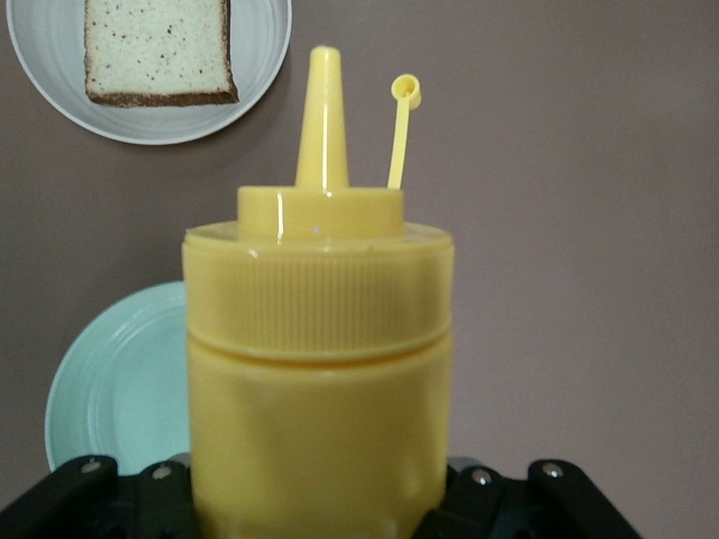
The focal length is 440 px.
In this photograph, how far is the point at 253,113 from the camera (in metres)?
0.341

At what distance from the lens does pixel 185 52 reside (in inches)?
12.70

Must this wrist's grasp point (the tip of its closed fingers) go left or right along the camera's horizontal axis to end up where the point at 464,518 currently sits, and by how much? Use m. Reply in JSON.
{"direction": "right", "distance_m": 0.034}

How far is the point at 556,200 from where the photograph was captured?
0.358 m

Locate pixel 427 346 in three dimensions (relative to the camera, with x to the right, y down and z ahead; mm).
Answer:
(16, 18, 104)

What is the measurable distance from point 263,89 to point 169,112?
0.075 m

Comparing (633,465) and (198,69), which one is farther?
(633,465)

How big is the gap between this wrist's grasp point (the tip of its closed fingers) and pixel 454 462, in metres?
0.059

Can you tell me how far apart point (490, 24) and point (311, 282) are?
369 millimetres

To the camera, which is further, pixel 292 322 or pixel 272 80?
pixel 272 80

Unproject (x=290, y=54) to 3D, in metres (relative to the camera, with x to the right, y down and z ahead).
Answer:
(-0.057, -0.173, 0.345)

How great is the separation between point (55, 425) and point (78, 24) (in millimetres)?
293

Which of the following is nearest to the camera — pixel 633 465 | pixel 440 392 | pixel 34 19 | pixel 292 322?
pixel 292 322

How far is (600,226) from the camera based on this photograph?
0.360 meters

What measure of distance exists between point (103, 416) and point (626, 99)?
0.487 m

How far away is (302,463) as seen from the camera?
0.084 meters

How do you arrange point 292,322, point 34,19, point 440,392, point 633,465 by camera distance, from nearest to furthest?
point 292,322 < point 440,392 < point 34,19 < point 633,465

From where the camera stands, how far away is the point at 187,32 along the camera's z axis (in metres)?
0.323

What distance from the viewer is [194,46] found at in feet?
1.060

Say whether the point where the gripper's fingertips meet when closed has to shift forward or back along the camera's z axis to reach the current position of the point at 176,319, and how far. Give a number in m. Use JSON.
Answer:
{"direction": "forward", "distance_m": 0.156}

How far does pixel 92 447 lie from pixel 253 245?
32.1 centimetres

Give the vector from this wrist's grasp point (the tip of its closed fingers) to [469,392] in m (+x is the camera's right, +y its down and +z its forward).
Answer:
(0.096, 0.037, 0.182)

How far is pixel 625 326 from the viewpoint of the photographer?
35.9cm

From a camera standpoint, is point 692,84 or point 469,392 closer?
point 469,392

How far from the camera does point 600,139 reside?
0.363m

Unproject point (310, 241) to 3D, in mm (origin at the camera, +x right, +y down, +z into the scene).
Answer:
(-10, -5, 81)
